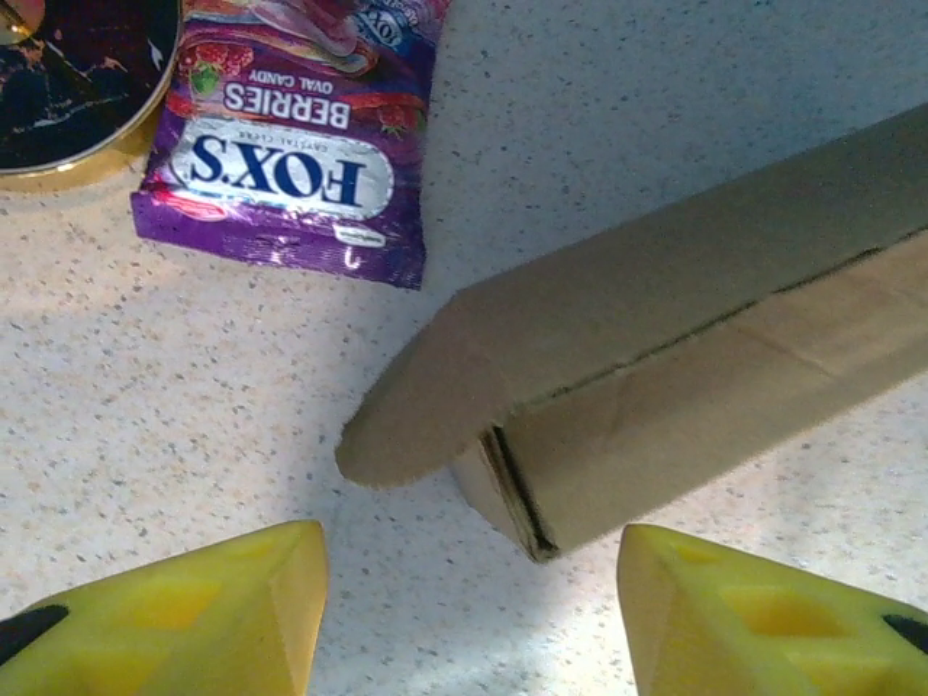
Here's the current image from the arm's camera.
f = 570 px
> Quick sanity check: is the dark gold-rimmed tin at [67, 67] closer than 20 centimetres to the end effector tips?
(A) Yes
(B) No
B
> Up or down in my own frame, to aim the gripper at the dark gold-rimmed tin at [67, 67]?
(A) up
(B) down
A
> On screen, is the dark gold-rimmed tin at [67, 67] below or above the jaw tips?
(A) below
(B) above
B
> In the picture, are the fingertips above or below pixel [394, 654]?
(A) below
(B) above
B
